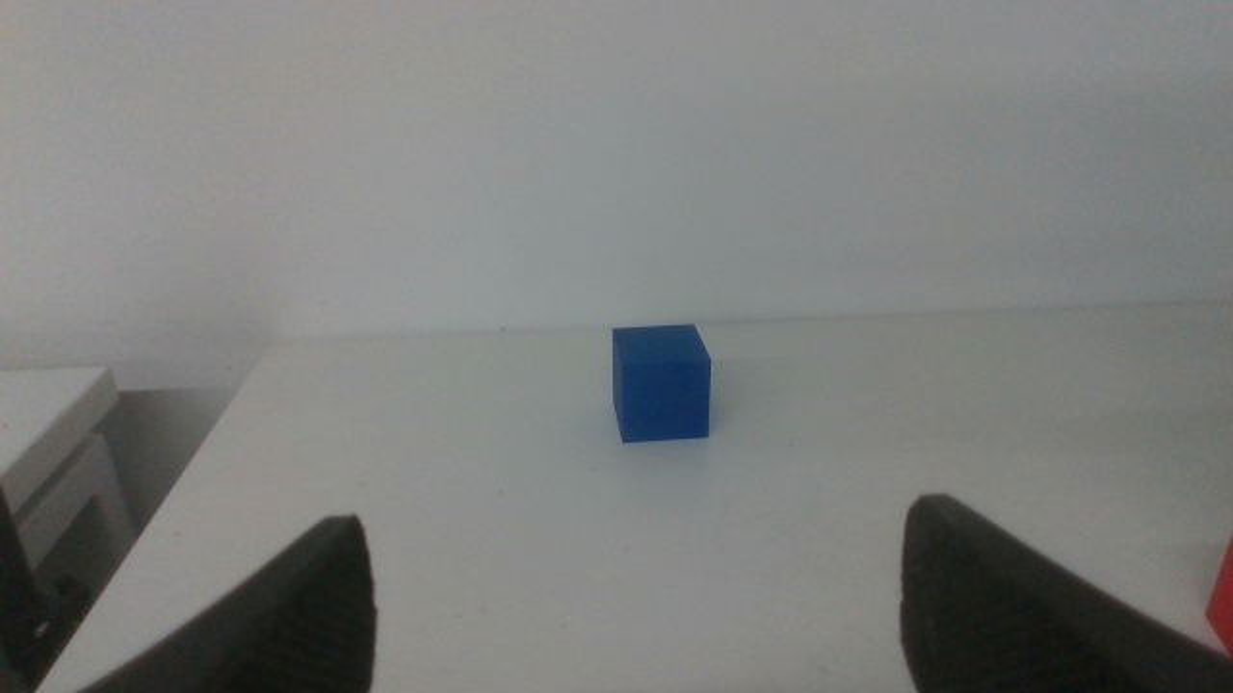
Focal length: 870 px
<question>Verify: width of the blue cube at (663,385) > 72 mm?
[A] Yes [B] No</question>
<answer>[B] No</answer>
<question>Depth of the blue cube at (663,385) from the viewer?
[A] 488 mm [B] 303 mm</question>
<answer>[A] 488 mm</answer>
